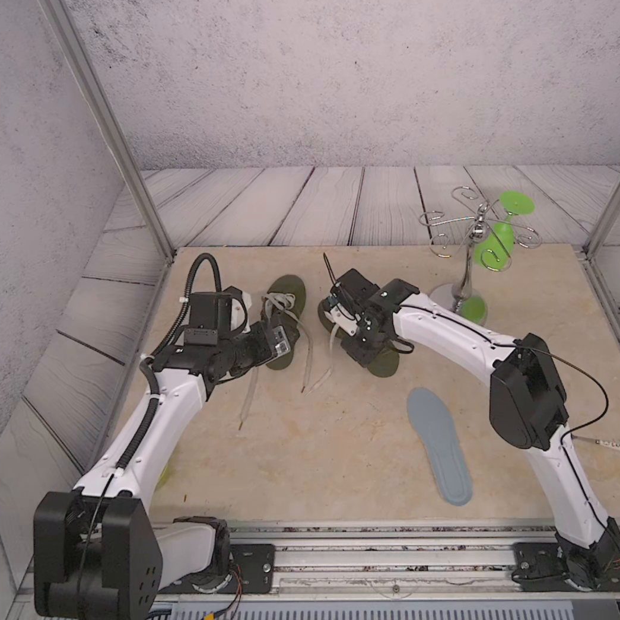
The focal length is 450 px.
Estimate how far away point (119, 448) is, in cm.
46.8
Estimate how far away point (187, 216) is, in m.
1.186
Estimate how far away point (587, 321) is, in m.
1.085
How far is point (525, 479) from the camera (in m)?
0.847
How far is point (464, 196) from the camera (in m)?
0.946
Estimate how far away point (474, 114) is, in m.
0.984
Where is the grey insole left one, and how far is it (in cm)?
(434, 423), 92.2 cm
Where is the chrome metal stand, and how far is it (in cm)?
(472, 222), 88.3 cm
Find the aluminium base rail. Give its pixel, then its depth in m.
(374, 562), 0.761 m
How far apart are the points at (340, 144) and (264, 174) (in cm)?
20.5
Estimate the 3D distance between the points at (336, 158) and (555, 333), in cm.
66.3
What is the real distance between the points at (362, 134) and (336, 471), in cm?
71.9
